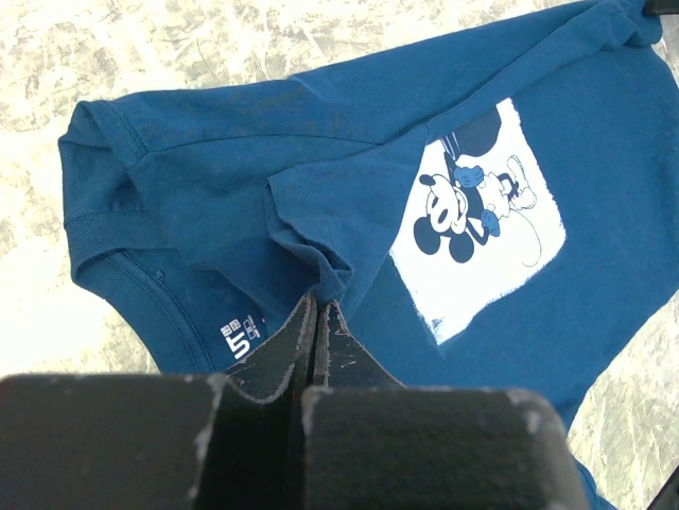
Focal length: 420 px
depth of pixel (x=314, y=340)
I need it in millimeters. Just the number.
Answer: 106
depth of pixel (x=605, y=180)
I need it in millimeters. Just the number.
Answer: 415
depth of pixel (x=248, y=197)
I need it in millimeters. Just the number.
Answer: 242
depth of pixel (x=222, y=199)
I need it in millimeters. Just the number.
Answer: 237
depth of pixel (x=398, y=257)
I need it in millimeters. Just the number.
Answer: 301
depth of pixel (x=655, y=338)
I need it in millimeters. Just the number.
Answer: 426
